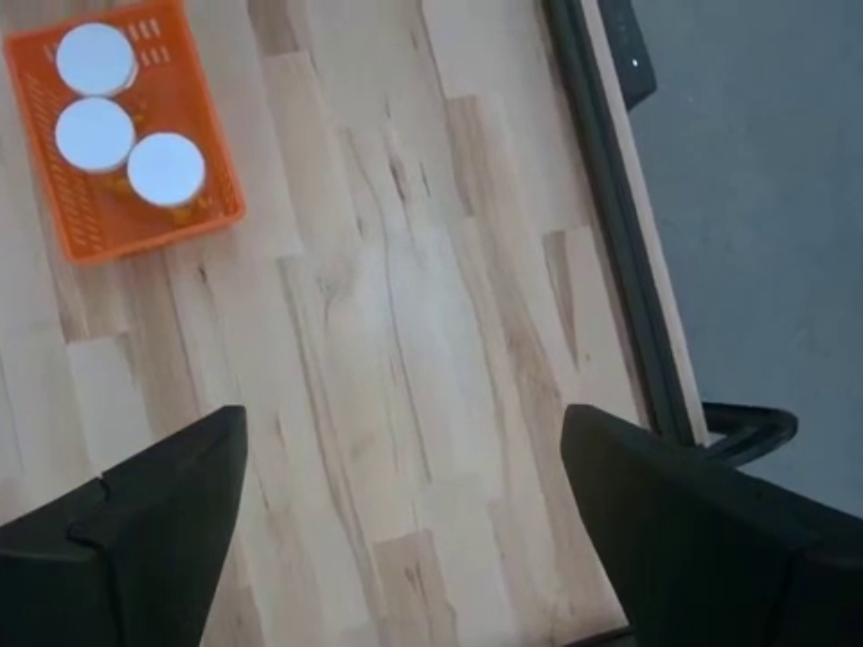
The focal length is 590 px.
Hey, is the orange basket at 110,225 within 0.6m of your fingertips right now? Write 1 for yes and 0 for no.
1
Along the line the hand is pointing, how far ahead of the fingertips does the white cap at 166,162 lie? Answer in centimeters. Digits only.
26.5
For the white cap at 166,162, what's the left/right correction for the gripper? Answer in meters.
0.121 left
